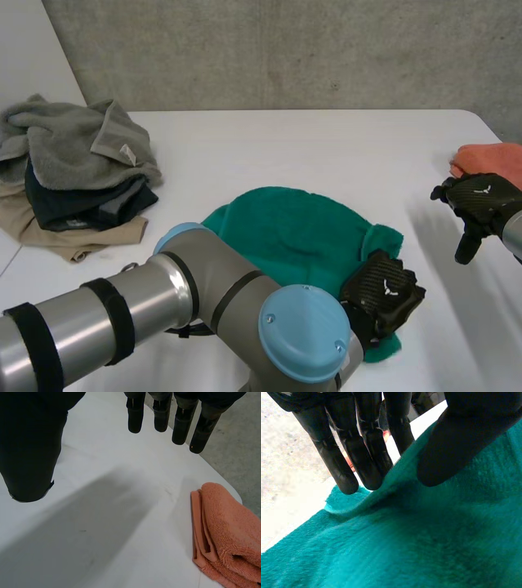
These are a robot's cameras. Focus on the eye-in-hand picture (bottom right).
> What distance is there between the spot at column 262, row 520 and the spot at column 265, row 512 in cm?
3.2 centimeters
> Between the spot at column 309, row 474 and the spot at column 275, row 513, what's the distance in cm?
24.4 centimeters
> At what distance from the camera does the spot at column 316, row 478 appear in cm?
82.8 centimeters
